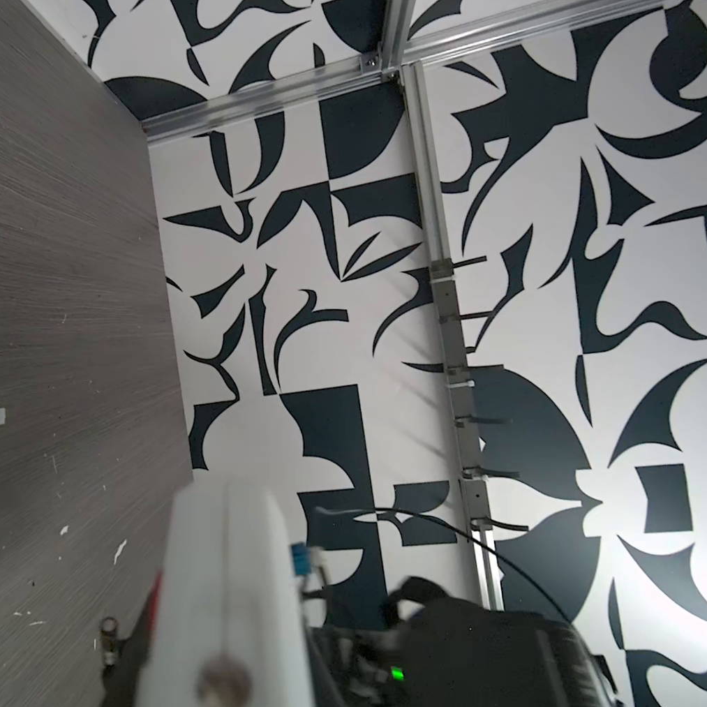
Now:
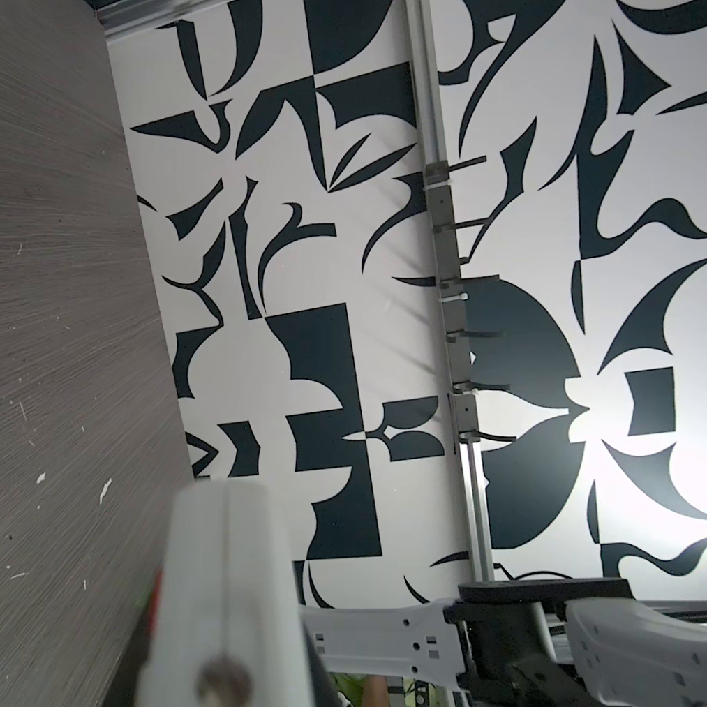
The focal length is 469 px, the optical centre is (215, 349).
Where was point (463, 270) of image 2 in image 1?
[469, 358]
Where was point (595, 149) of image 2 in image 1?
[589, 254]
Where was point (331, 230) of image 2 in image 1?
[344, 316]
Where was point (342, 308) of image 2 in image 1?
[353, 389]
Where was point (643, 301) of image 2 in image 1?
[647, 397]
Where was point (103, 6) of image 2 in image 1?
[147, 118]
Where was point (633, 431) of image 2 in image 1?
[649, 528]
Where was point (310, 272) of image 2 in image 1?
[323, 353]
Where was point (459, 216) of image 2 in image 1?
[464, 308]
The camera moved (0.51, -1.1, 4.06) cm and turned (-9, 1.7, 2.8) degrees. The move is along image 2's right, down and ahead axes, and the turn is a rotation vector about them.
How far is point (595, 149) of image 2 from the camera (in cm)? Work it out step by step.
Same point in image 1: (589, 254)
Lens distortion: small, but non-square pixels can throw off triangulation
Depth by eye ≈ 65.4 cm
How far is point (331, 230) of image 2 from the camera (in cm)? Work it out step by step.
Same point in image 1: (344, 316)
Lens distortion: small, but non-square pixels can throw off triangulation
Depth by eye ≈ 74.2 cm
